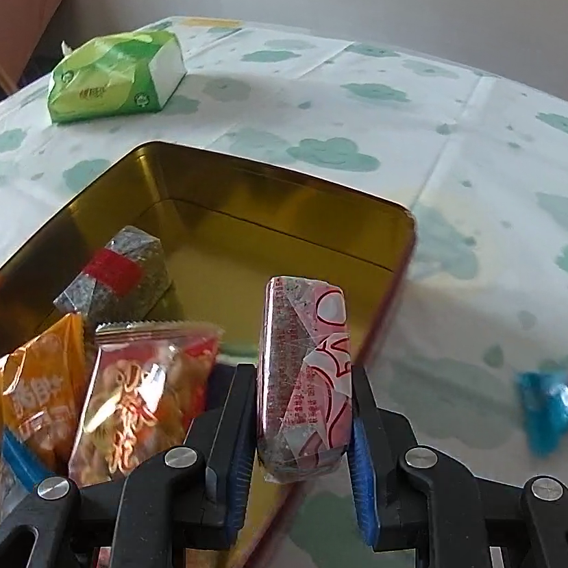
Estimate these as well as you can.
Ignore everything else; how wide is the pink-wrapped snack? 2.2cm
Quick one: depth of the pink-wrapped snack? 9.5cm
